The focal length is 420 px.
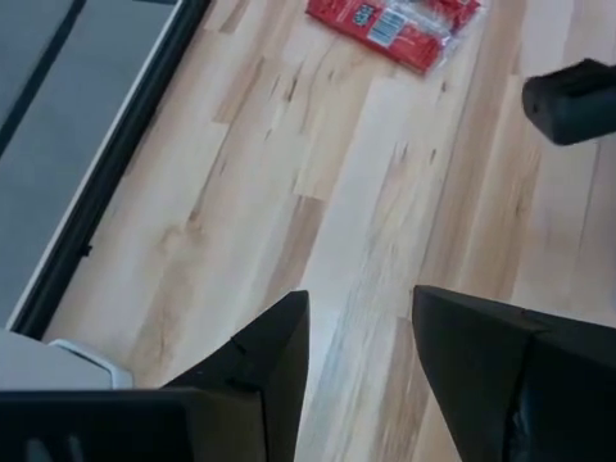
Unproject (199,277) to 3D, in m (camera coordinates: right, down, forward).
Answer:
(-0.106, 0.046, 0.411)

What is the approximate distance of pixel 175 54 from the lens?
0.499 m

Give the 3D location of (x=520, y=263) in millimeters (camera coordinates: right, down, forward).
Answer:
(186, 29, 356)

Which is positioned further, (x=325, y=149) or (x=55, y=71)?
(x=55, y=71)

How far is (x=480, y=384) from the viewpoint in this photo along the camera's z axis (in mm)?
63

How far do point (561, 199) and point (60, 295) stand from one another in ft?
1.613

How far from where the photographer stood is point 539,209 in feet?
1.194

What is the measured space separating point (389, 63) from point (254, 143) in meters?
0.169

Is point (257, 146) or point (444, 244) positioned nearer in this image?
point (444, 244)

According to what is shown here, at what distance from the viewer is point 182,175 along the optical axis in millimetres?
451

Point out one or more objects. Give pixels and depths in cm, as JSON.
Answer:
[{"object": "loose bag", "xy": [392, 23], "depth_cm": 44.4}]

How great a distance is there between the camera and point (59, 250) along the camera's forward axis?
0.431m

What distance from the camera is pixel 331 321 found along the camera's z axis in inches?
14.85

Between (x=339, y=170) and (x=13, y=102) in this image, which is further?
(x=13, y=102)

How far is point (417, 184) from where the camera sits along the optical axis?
0.395 m

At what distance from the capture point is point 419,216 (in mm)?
385

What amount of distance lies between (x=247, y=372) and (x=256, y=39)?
502 millimetres

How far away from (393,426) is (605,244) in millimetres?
237
